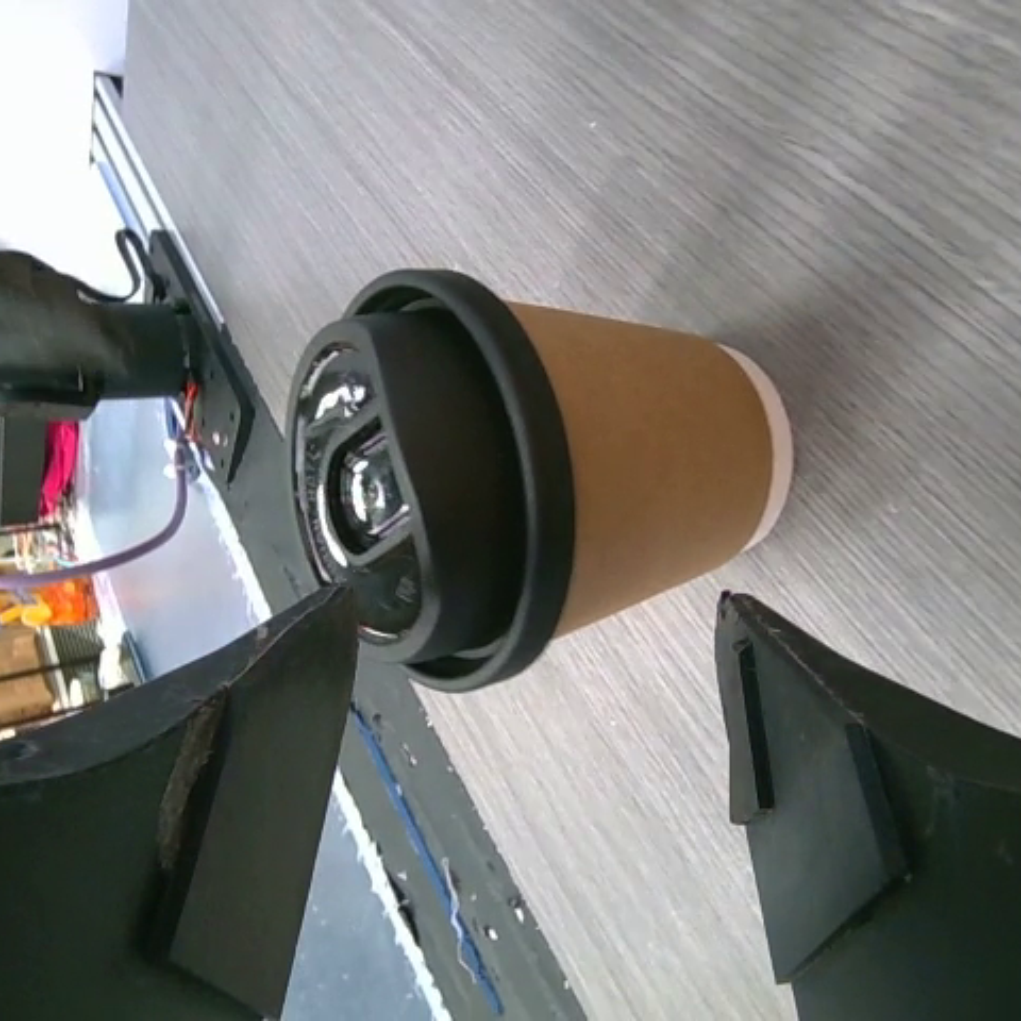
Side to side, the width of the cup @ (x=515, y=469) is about 10.8 centimeters.
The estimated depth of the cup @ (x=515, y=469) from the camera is 15.0 centimeters.
